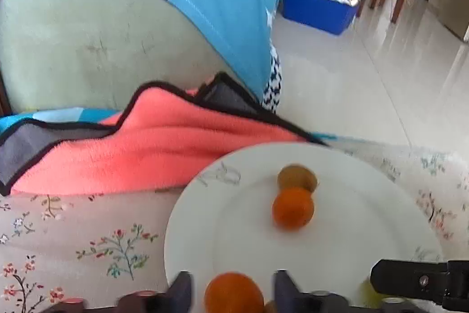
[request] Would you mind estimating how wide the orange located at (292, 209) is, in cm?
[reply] 2.9
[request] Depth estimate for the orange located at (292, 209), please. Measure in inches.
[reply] 8.9
